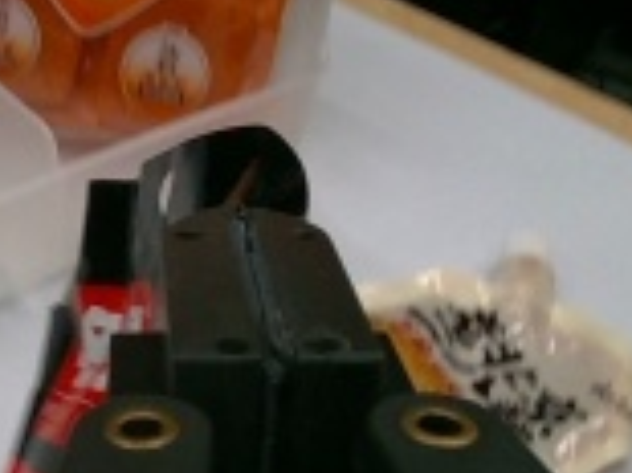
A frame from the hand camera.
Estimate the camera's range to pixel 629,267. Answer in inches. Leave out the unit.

14.7

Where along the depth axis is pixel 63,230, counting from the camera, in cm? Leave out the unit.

28.8

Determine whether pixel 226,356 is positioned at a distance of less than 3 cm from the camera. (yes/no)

No

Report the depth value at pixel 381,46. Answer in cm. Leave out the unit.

50.1

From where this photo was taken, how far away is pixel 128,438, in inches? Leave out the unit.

2.8

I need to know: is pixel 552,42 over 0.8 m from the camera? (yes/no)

Yes

